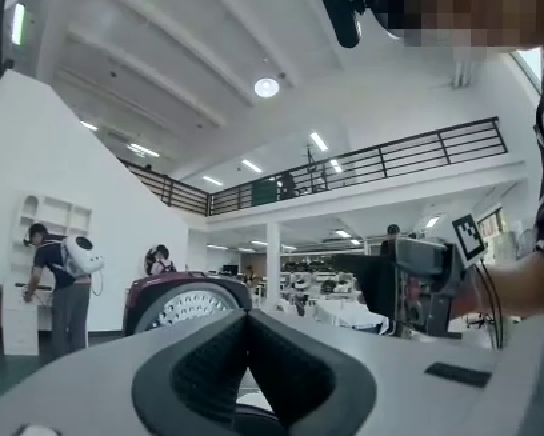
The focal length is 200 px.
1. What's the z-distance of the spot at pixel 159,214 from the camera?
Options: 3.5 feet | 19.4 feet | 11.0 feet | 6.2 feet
11.0 feet
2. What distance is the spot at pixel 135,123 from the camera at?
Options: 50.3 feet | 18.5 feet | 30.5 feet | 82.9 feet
18.5 feet
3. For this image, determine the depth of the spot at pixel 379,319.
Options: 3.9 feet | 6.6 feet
6.6 feet
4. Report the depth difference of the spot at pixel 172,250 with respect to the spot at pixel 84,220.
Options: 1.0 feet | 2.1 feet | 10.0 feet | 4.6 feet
4.6 feet
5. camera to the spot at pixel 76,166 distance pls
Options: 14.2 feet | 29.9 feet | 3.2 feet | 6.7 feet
6.7 feet
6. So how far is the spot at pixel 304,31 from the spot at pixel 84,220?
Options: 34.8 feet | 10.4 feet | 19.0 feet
19.0 feet
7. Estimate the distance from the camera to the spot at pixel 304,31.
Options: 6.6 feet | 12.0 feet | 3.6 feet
12.0 feet
